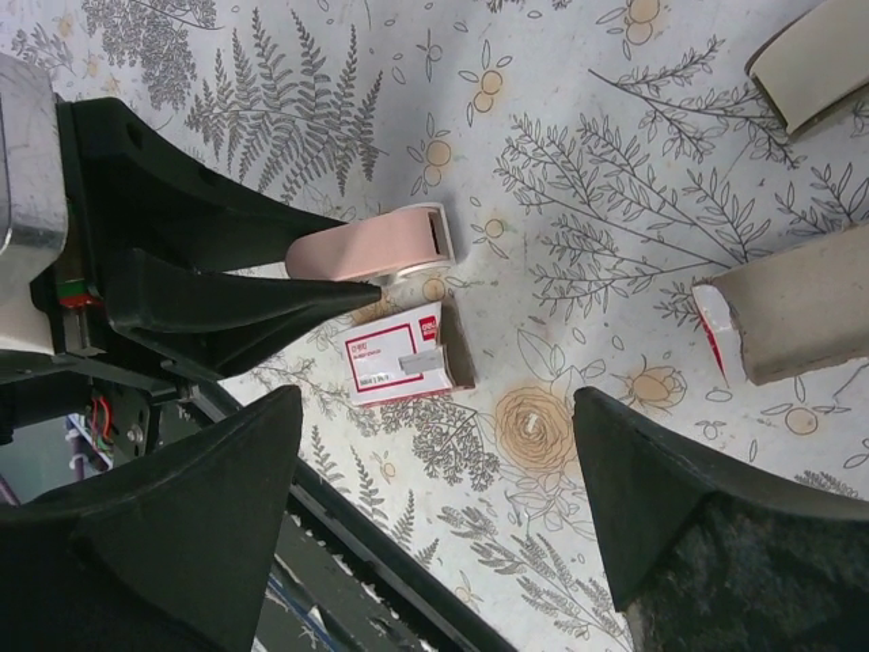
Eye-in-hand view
the stapler seen at (809, 71) lateral displacement from the jaws:
right: 10 cm
remaining stroke from the fingertips to the stapler seen at (809, 71):
6 cm
